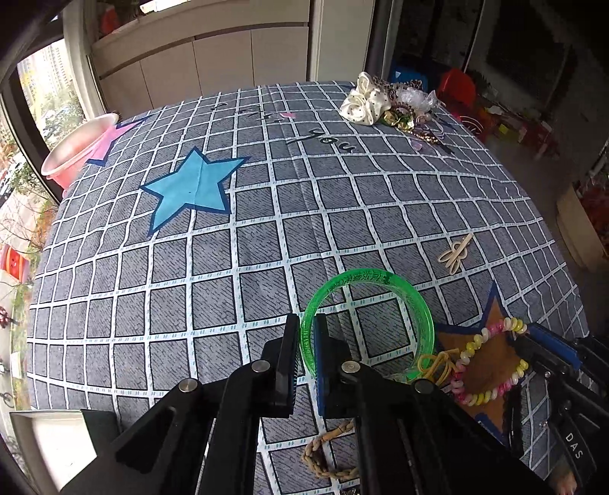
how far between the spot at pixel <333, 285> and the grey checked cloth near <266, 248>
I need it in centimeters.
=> Approximately 7.0 cm.
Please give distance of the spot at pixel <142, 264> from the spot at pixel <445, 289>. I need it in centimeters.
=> Approximately 26.1 cm.
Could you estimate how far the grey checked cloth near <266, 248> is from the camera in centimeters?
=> Approximately 18.2 cm.
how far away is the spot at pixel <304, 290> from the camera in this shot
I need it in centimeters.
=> Approximately 16.6 cm.
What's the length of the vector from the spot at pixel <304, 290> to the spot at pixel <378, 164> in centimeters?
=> Approximately 17.3 cm.
